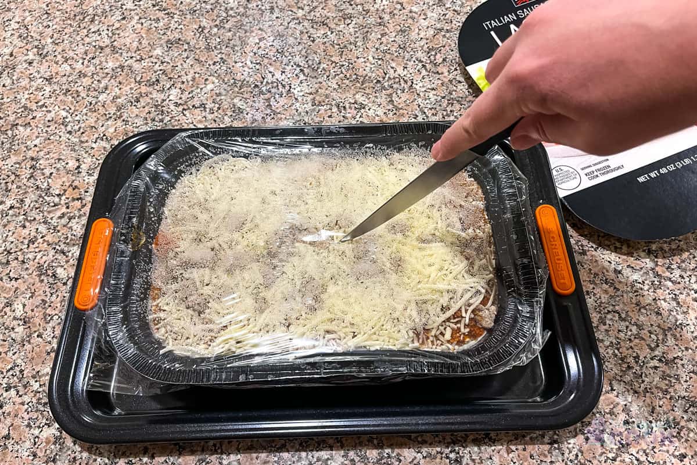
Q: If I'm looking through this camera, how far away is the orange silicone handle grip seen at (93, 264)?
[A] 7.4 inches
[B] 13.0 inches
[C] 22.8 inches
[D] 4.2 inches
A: [B] 13.0 inches
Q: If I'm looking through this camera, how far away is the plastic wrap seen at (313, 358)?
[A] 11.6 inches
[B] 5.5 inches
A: [A] 11.6 inches
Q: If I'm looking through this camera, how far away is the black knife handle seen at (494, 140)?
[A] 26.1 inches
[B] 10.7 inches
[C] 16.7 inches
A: [B] 10.7 inches
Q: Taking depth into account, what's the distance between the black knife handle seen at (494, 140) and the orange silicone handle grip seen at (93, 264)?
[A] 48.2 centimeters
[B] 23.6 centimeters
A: [B] 23.6 centimeters
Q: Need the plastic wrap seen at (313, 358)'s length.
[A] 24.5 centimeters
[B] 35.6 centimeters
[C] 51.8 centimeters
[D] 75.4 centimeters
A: [A] 24.5 centimeters
